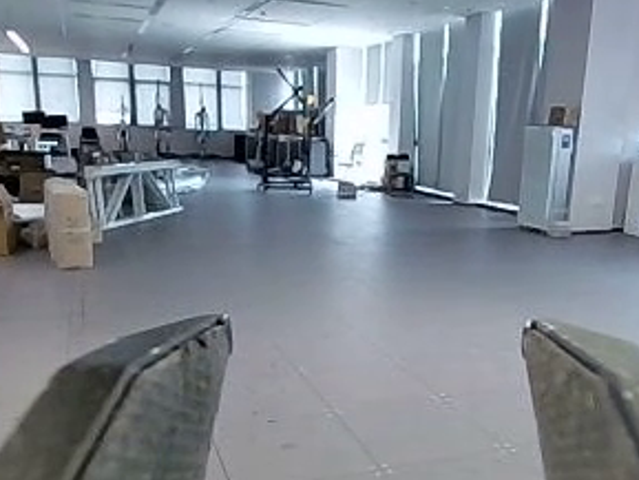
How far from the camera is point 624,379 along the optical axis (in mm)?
67

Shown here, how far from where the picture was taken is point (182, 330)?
8.9 cm

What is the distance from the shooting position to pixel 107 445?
6.6 cm

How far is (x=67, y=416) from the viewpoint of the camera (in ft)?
0.226
